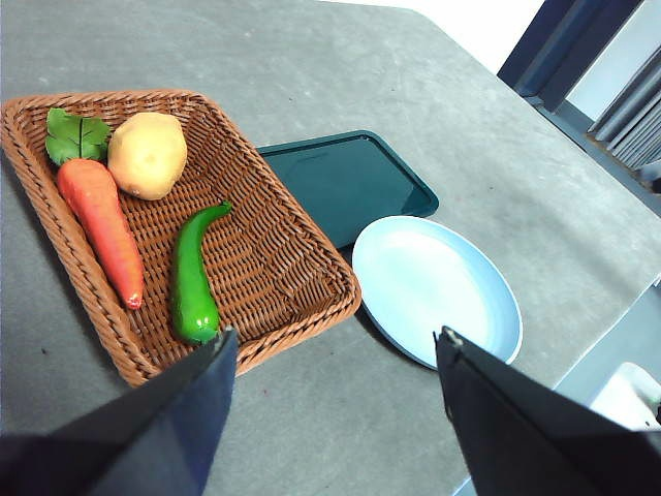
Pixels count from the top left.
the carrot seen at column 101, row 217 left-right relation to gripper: left
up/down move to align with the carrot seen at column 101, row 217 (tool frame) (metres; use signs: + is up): -0.032
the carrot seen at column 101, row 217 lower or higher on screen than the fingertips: higher
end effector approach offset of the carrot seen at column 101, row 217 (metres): 0.232
